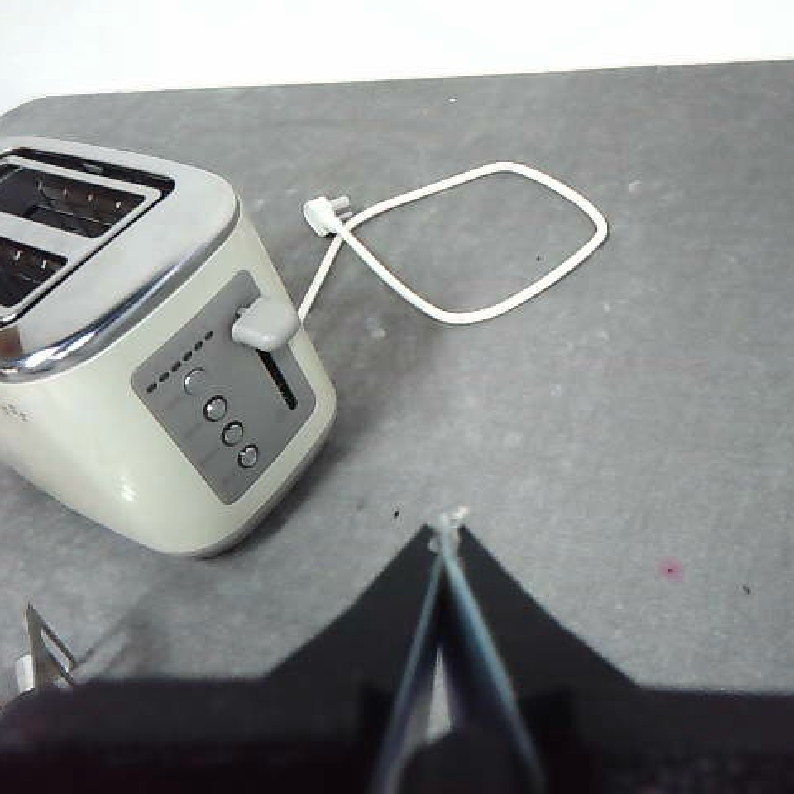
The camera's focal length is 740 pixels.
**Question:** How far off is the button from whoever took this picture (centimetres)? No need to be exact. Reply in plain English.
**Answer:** Relative to the camera, the button sits at a depth of 37 centimeters.

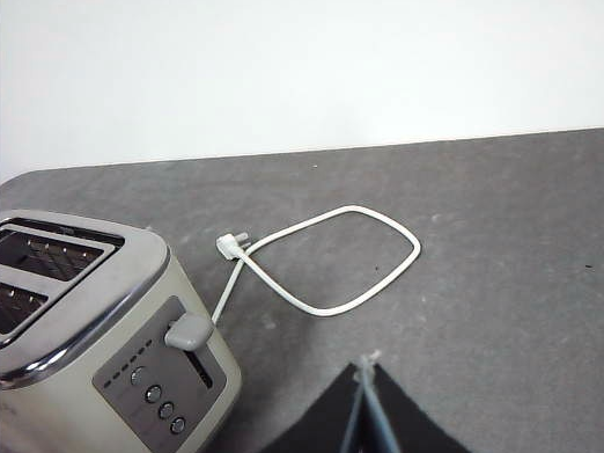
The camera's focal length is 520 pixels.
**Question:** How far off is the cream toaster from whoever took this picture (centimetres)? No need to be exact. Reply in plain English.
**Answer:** Relative to the camera, the cream toaster sits at a depth of 34 centimeters.

